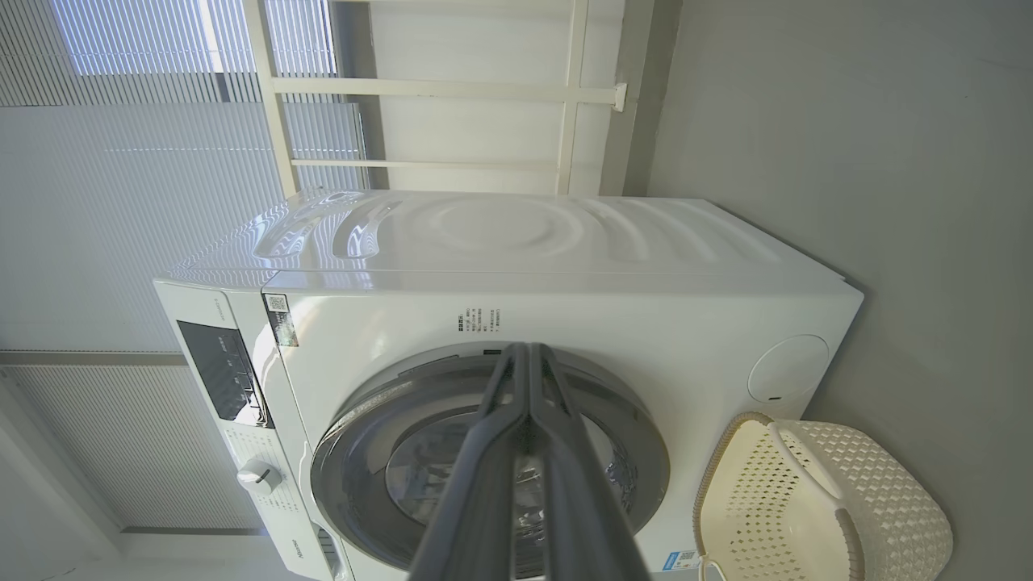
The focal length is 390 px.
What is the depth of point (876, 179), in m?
0.461
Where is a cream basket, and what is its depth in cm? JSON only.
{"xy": [765, 515], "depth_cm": 58.1}
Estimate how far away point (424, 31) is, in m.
1.071
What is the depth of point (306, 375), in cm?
45.0
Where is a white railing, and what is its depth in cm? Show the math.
Pixel: (568, 94)
Edge pixels: (262, 98), (624, 98)
Size in pixels = 624 - 262 = 362 px
Physical size ~ 100.0 cm
Depth = focal length * physical size / size in pixels = 390 * 100.0 / 362 = 107.7 cm
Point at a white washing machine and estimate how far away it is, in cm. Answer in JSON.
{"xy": [349, 311], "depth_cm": 41.7}
